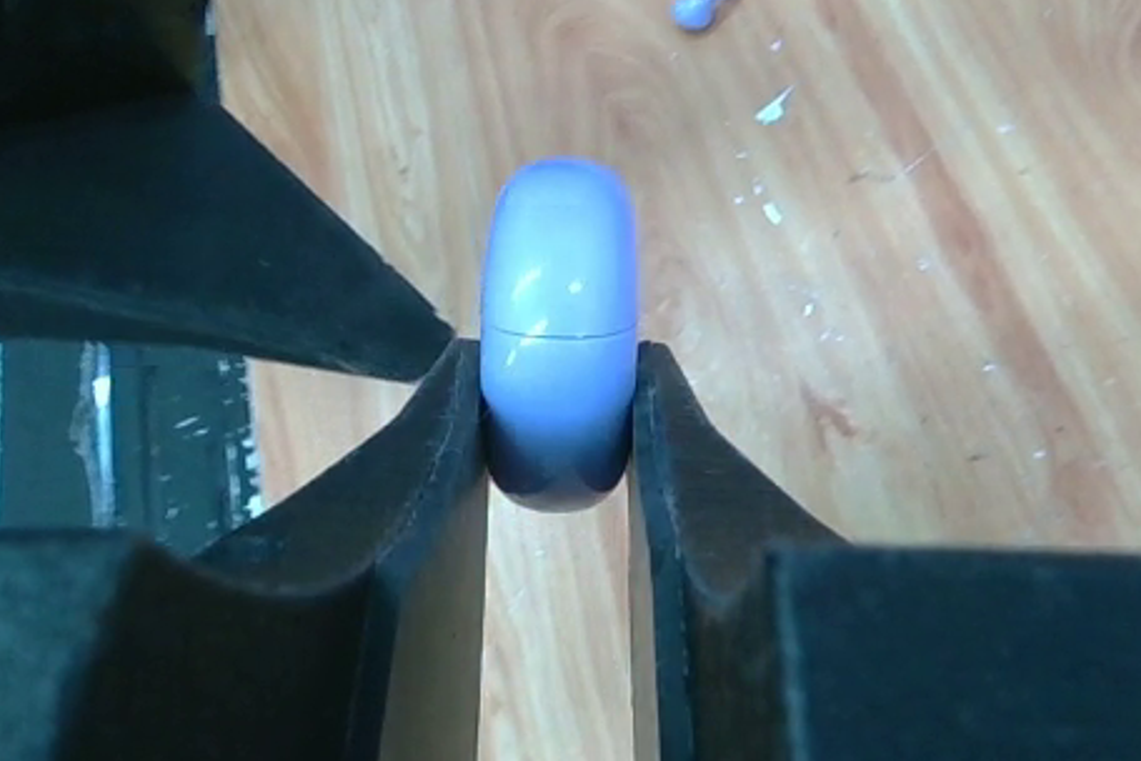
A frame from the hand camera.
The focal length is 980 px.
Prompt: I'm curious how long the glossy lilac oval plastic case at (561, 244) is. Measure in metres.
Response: I'd guess 0.045 metres.

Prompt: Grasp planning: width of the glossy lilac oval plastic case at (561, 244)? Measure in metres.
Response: Maybe 0.019 metres.

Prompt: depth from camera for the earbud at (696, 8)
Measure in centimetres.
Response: It's roughly 37.6 centimetres from the lens.

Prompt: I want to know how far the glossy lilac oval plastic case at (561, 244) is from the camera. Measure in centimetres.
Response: Roughly 11.8 centimetres.

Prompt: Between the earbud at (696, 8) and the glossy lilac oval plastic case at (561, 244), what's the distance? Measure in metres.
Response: I get 0.275 metres.

